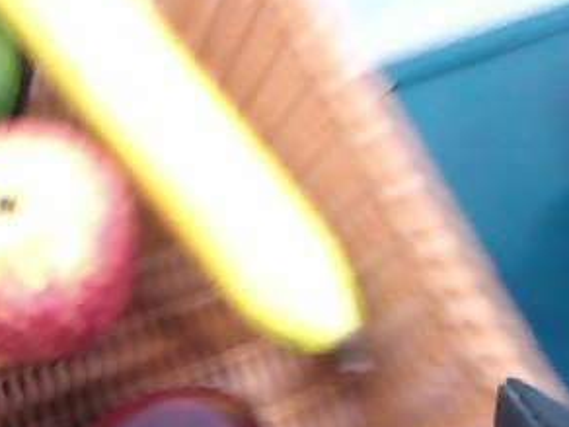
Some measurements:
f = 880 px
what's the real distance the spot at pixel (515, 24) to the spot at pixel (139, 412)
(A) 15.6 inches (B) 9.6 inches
B
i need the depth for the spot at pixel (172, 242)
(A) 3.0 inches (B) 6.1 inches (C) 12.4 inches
C
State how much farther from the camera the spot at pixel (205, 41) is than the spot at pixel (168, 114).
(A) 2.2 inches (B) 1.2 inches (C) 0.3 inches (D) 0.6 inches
A
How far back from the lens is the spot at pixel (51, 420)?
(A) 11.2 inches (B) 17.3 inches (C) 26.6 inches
A
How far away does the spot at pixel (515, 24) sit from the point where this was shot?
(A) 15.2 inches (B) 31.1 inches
A
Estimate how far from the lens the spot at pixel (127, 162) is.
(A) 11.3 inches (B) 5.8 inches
A
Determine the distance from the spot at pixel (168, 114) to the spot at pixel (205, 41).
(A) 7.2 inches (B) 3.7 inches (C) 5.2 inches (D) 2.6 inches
D
